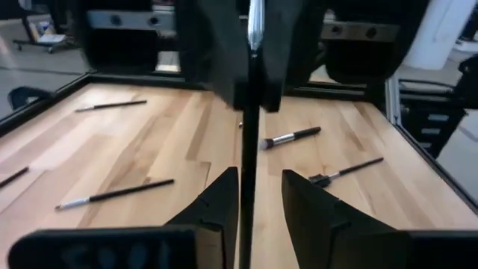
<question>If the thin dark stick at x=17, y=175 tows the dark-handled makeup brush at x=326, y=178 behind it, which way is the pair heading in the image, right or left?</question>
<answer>left</answer>
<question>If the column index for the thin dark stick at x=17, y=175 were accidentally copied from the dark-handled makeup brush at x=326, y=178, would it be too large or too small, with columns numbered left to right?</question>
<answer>too large</answer>
